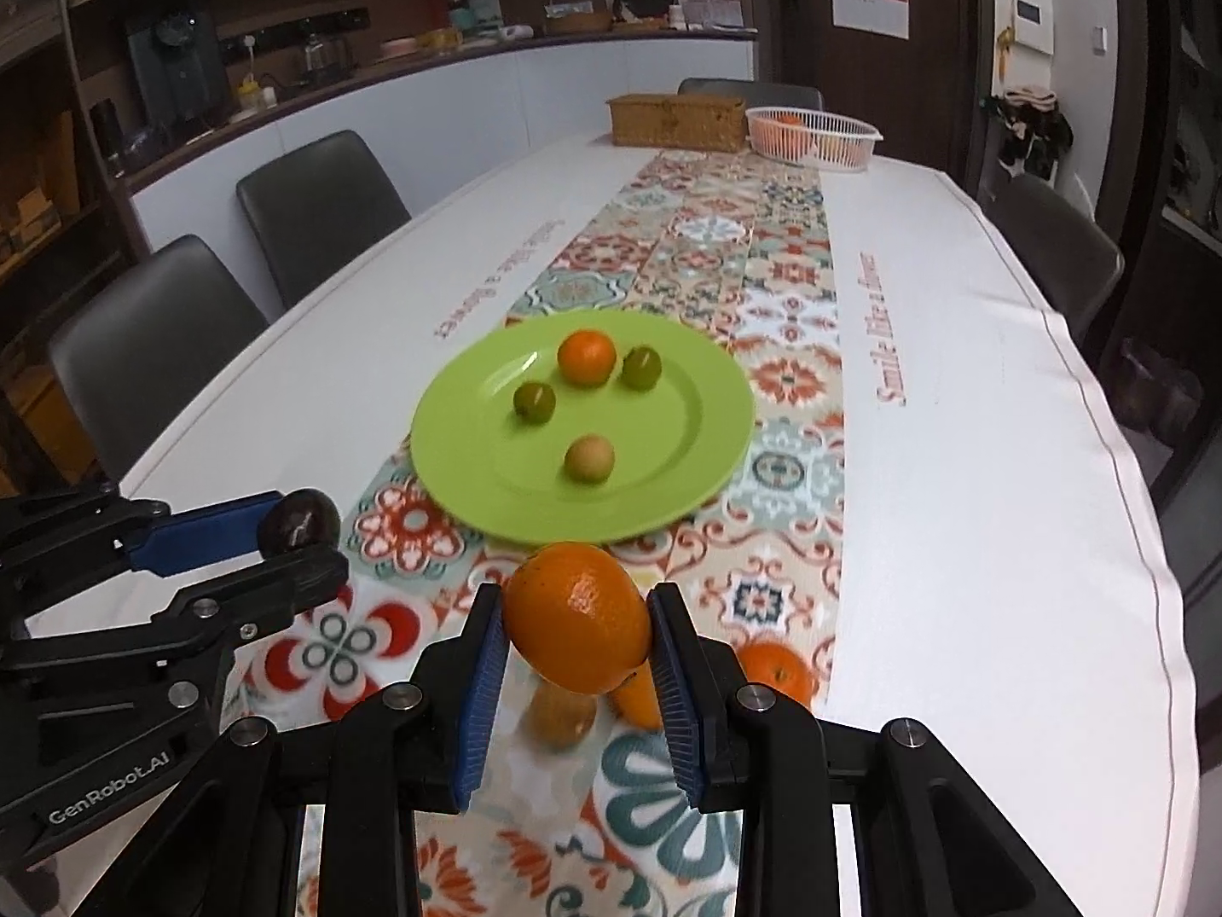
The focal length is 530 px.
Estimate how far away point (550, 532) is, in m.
0.27
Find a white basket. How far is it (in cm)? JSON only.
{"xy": [794, 136], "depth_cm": 71.7}
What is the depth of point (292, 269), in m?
0.92
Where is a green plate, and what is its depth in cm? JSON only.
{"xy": [491, 467], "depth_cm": 32.2}
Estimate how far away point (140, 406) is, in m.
0.63
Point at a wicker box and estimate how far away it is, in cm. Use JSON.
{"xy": [643, 120], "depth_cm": 85.4}
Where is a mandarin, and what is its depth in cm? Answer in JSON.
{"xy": [576, 617], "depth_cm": 10.5}
